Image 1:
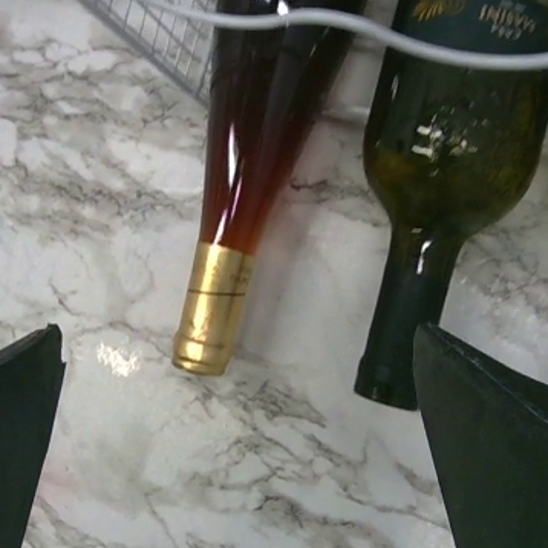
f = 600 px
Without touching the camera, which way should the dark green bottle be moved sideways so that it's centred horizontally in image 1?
left

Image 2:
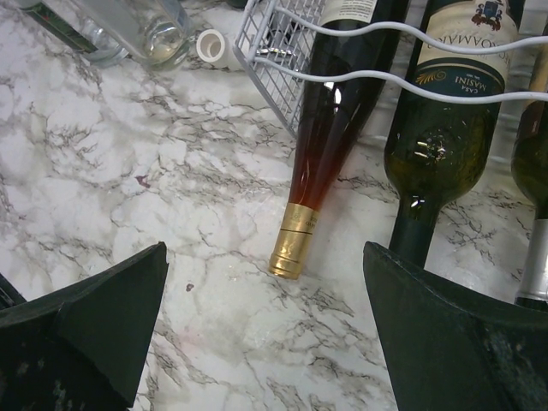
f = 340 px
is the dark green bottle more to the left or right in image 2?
right

